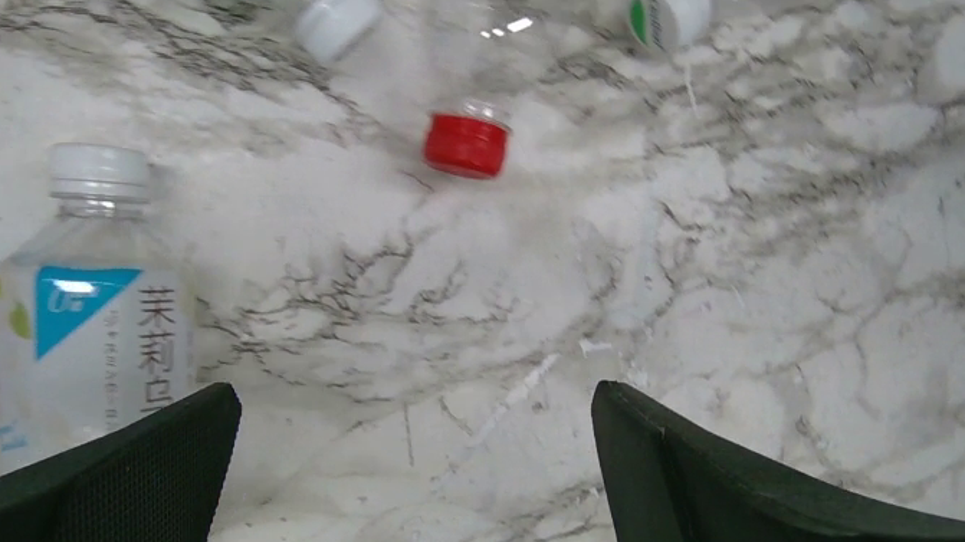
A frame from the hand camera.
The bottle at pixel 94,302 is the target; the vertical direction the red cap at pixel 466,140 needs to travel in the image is down.
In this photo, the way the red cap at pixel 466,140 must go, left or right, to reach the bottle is left.
